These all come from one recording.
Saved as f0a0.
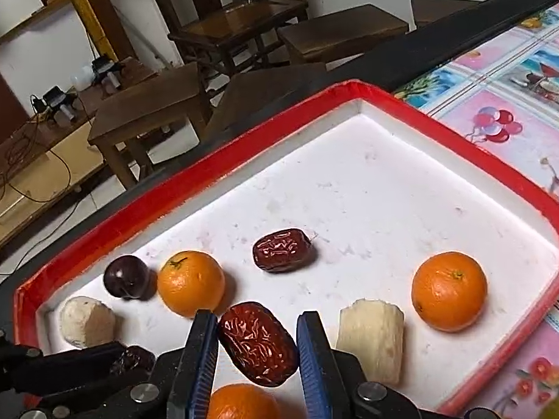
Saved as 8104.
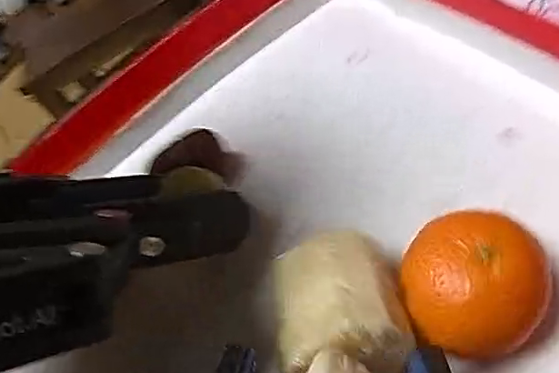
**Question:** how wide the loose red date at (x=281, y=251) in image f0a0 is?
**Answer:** 2.3 cm

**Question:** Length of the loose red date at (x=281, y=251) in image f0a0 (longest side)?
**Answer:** 3.3 cm

